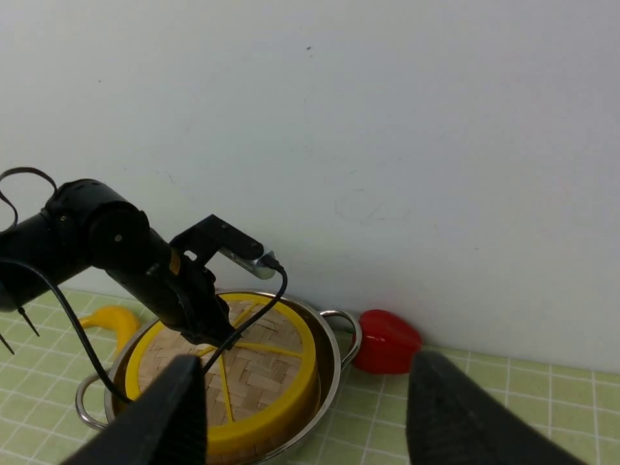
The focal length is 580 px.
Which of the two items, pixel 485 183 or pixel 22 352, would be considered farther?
pixel 22 352

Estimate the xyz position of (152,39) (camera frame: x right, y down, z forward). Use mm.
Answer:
(-172, -210, 639)

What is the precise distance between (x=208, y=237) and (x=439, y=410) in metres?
0.517

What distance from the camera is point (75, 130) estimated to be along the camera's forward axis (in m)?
0.748

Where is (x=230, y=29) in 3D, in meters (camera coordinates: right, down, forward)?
(-0.081, -0.209, 0.605)

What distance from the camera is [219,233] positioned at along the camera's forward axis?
23.81 inches

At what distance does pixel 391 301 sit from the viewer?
0.757 meters

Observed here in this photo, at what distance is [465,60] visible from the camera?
1.822 ft

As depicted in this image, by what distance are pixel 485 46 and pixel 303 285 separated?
0.382m

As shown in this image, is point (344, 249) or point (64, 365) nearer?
point (344, 249)

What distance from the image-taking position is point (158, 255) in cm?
50.1

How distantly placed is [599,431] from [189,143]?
56.8cm

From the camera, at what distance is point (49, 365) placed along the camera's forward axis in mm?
830

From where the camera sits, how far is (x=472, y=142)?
23.62 inches

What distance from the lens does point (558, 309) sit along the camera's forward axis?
2.256 ft

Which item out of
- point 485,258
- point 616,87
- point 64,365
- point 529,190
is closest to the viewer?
point 616,87

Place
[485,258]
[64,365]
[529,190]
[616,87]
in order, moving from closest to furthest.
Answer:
[616,87] → [529,190] → [485,258] → [64,365]

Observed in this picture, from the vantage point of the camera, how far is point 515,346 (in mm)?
738

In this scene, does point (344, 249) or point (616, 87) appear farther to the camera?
point (344, 249)

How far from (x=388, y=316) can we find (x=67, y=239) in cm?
43.0

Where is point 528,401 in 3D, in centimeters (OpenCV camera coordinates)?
(25.5, 19.8, 69.6)

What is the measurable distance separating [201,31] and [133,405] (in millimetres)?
581

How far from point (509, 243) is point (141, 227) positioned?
400mm
